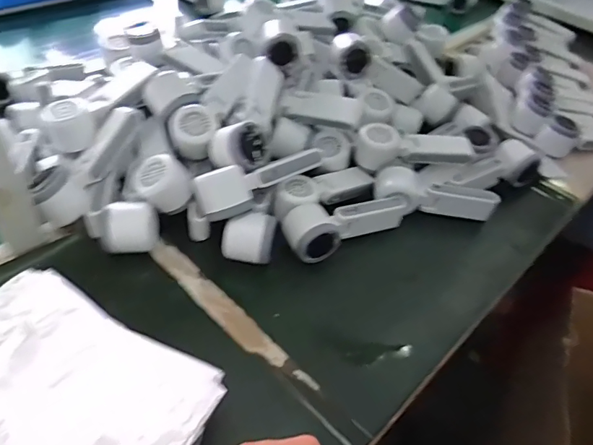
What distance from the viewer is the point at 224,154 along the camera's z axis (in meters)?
0.573

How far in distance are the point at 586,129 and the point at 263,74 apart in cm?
62.7

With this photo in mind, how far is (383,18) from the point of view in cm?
83.9

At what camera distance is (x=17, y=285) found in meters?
0.450

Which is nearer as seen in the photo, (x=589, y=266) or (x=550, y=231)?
(x=550, y=231)

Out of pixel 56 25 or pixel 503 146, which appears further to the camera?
pixel 56 25

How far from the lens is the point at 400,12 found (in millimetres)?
809

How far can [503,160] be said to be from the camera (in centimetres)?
72.7

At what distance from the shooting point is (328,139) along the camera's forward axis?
65.4 centimetres

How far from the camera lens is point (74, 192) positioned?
566 millimetres

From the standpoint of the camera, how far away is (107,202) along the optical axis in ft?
1.835

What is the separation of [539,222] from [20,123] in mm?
753

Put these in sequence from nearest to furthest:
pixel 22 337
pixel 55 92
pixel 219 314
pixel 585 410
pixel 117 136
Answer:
pixel 22 337 < pixel 219 314 < pixel 117 136 < pixel 55 92 < pixel 585 410

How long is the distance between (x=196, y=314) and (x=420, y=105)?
517 millimetres

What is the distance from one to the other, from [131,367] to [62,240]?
0.739ft

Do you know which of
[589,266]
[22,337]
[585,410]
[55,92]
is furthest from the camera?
[585,410]

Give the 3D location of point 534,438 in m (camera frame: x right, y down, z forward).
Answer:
(0.352, 0.319, 0.699)

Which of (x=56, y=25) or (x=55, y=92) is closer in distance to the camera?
(x=55, y=92)

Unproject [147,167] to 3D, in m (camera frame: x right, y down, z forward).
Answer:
(-0.178, -0.065, 0.564)

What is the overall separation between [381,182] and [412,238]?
0.120 m

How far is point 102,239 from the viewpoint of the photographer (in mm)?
528

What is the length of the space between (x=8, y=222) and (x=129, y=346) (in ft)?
0.668

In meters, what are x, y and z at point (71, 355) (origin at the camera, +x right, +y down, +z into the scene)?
(-0.195, 0.116, 0.410)
